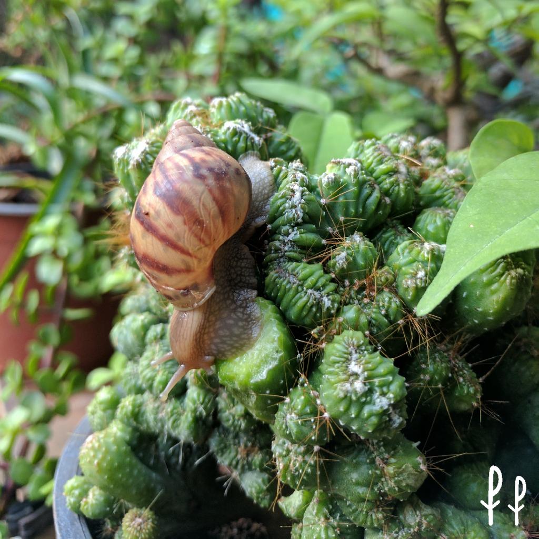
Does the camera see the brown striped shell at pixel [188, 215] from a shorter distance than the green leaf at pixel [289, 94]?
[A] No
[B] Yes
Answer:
B
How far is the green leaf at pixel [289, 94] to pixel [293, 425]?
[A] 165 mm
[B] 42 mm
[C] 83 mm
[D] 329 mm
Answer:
A
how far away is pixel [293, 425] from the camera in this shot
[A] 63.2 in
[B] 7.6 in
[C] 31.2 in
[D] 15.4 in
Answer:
B
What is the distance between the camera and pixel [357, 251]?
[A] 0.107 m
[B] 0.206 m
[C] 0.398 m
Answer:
B
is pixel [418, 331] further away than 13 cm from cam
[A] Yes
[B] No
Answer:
A
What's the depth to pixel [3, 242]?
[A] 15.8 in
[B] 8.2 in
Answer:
A
